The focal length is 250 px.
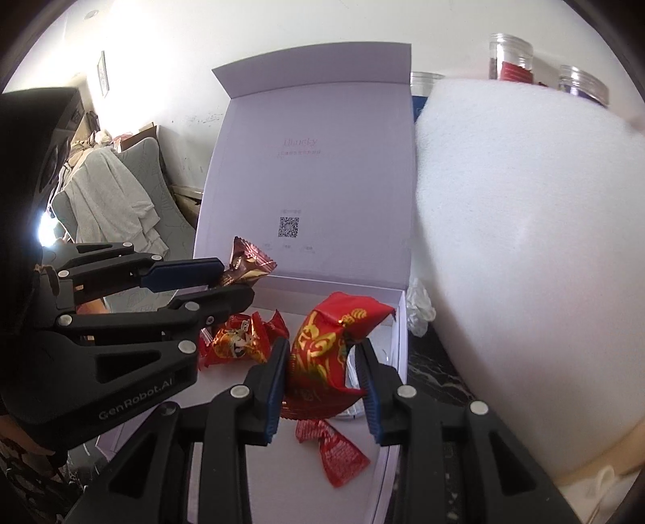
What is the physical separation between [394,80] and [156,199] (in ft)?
2.692

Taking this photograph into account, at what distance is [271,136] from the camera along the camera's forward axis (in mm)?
229

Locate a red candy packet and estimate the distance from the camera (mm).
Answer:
(327, 346), 91 mm

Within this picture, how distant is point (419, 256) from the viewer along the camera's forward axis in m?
0.210

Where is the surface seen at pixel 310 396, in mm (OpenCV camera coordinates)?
(-4, 45, 89)

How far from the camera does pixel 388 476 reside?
11.0 cm

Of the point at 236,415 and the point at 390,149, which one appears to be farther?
the point at 390,149

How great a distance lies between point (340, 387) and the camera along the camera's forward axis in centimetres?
8.5

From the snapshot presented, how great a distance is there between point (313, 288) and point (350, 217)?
0.237 ft

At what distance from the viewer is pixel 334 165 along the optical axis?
0.213 meters

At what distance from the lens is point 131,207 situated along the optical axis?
0.615 metres

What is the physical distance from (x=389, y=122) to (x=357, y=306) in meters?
0.199

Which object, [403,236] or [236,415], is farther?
[403,236]

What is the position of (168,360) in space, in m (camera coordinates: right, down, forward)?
(-0.053, 0.028, 0.071)

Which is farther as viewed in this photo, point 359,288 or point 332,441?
point 359,288

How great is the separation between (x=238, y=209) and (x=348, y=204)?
11.1cm

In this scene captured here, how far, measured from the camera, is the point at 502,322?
0.143 metres

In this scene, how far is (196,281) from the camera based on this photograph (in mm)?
145
